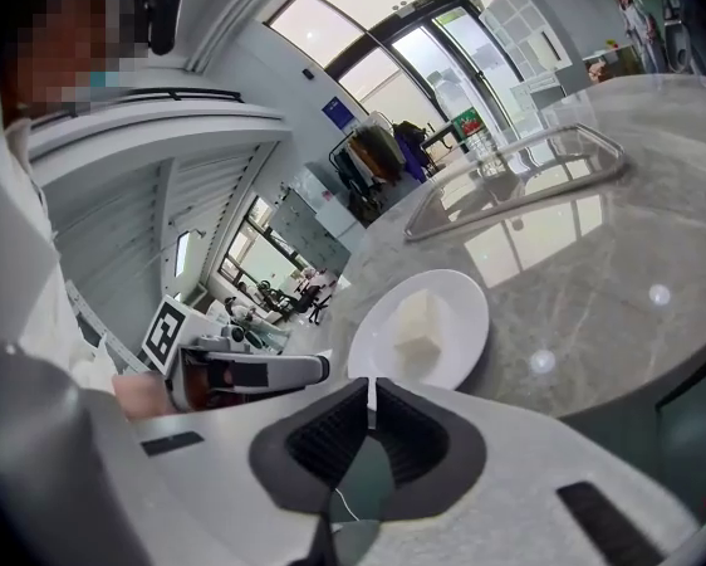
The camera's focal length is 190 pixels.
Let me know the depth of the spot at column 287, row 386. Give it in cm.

~14.0cm

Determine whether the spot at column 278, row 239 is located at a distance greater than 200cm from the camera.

Yes

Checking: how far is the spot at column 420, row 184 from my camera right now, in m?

~2.599m

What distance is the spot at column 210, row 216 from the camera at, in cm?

~325.1cm

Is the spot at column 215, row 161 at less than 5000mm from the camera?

Yes

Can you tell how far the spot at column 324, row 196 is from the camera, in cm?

~274.5cm

